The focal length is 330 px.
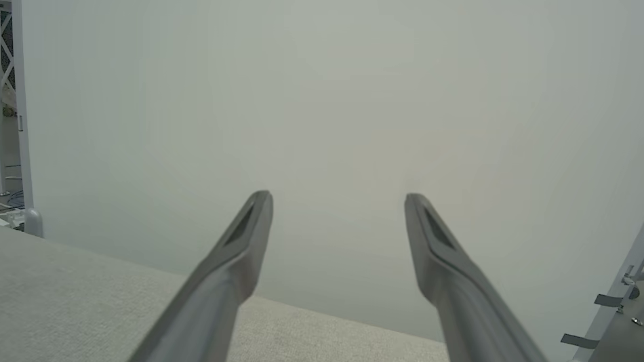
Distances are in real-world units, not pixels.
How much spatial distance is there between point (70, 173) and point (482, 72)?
2.740 feet

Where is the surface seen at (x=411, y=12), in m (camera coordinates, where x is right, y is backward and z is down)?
(0.138, -0.500, -0.260)

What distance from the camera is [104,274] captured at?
1.398ft

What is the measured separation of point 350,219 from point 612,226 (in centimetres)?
43.7

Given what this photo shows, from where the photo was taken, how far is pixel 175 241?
27.81 inches

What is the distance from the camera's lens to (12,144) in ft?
6.32

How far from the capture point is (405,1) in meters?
0.50

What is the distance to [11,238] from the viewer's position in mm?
457

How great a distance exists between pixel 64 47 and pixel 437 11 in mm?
694

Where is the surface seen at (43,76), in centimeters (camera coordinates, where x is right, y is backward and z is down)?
(-56.8, -65.7, -21.3)

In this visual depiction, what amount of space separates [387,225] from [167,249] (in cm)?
46.7

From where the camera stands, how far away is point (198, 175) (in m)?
0.65

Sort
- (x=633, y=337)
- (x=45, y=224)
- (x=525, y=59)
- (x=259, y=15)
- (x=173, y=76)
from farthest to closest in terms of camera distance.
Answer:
(x=633, y=337)
(x=45, y=224)
(x=173, y=76)
(x=259, y=15)
(x=525, y=59)

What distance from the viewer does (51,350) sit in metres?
0.30

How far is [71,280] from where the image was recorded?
0.40 meters

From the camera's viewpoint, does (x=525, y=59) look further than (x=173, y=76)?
No

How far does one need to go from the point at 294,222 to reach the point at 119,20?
0.49 meters

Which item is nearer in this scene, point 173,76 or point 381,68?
point 381,68

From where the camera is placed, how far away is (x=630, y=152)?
497 mm

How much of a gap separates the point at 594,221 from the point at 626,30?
0.978ft

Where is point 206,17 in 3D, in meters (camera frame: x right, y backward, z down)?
(-0.199, -0.560, -0.282)

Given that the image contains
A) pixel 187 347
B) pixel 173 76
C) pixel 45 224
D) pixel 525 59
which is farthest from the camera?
pixel 45 224
